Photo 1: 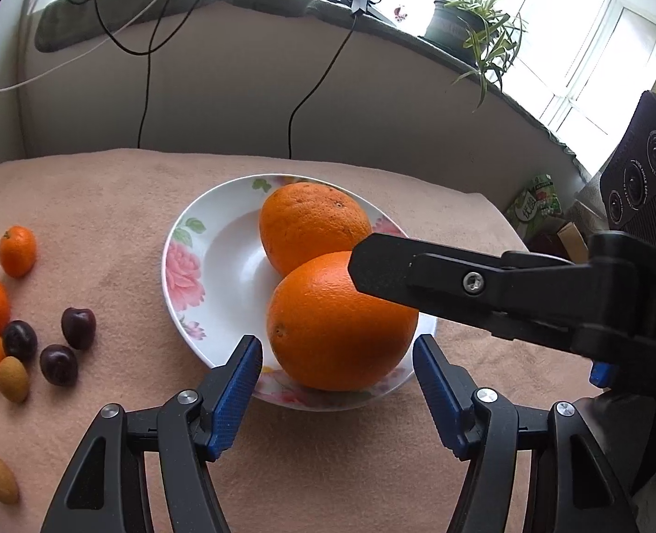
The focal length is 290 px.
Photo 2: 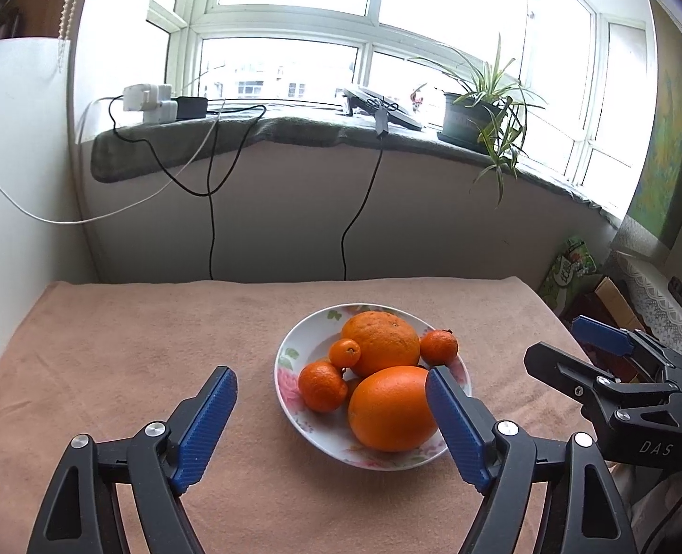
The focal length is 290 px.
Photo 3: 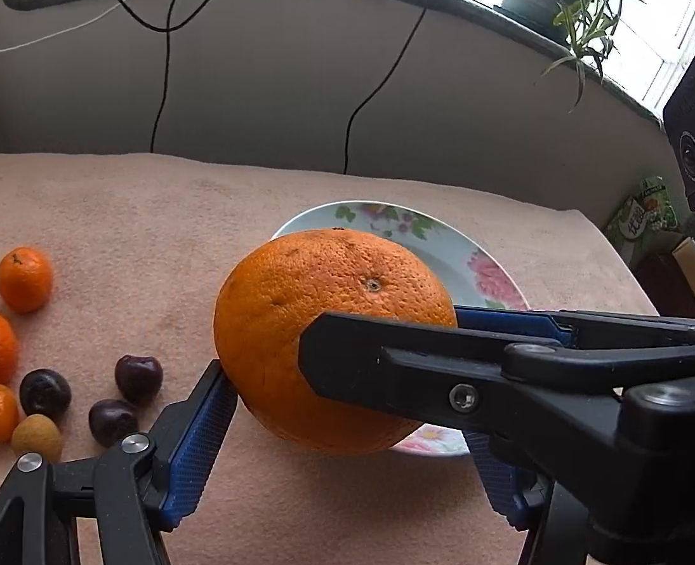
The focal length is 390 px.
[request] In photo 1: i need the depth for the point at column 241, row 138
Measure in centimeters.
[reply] 39.1cm
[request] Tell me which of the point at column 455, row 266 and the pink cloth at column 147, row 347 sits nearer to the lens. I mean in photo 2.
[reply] the pink cloth at column 147, row 347
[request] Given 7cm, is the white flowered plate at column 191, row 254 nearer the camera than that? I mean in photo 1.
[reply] no
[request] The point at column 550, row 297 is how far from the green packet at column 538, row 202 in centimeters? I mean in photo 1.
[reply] 83.4cm
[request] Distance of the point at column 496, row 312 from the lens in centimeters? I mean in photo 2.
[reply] 39.2cm
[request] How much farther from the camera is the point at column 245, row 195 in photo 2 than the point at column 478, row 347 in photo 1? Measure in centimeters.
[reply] 21.4cm
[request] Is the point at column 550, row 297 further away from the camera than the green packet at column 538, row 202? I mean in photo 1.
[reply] no
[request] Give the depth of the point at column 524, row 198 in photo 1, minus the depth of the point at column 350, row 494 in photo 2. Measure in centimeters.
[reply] 51.4cm
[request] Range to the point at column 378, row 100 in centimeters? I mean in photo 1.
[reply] 40.3cm
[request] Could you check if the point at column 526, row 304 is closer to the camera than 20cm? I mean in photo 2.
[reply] no
